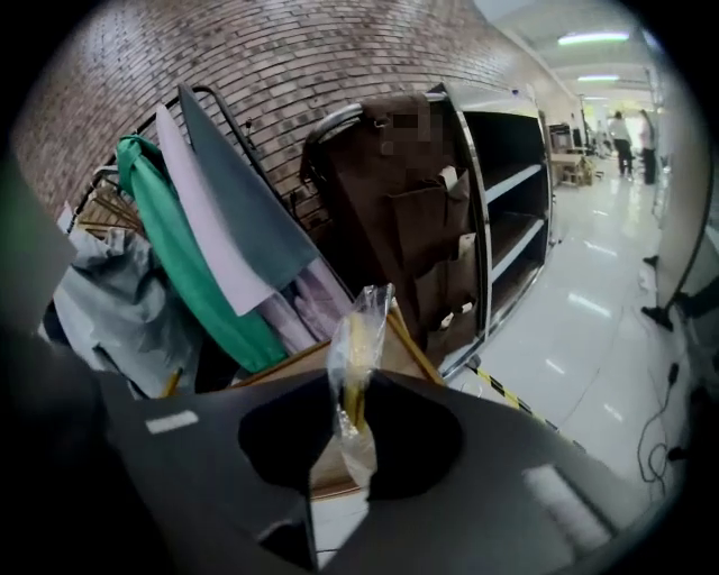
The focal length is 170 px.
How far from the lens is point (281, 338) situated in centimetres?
47.2

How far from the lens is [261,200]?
24.2 cm

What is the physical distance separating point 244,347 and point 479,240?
683 millimetres

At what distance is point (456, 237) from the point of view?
0.383 metres

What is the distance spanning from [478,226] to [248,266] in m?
0.561

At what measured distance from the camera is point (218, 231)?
246mm

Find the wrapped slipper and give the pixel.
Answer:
(356, 348)

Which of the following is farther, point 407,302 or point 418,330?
point 418,330

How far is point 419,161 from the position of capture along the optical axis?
294 millimetres

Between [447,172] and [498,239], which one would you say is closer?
[447,172]

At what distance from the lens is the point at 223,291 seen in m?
0.266

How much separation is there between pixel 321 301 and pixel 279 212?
26.2 centimetres

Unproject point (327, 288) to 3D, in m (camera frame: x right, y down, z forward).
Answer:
(-0.082, 0.004, 0.439)

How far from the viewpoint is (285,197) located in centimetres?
64.6

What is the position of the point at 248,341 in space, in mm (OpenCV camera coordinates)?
(-258, 130, 348)

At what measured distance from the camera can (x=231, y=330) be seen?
32.5 centimetres

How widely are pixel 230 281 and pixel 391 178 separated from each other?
36.3cm

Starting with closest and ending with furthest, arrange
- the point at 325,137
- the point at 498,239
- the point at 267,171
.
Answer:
the point at 325,137, the point at 267,171, the point at 498,239
